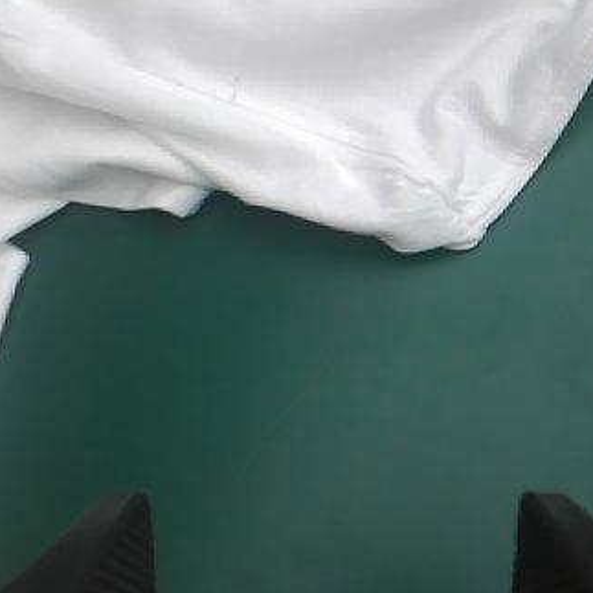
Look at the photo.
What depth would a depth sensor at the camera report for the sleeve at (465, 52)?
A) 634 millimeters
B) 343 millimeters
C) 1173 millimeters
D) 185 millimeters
B)

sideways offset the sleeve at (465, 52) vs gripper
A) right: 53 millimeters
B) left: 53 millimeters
A)

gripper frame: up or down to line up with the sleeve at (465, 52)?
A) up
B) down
A)

